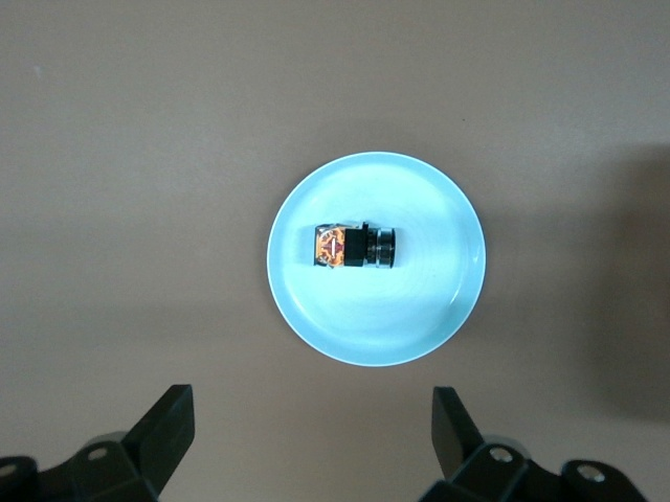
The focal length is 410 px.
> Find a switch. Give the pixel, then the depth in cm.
(353, 246), 33.5 centimeters
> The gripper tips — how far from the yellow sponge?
This image doesn't seem to have a yellow sponge in it.
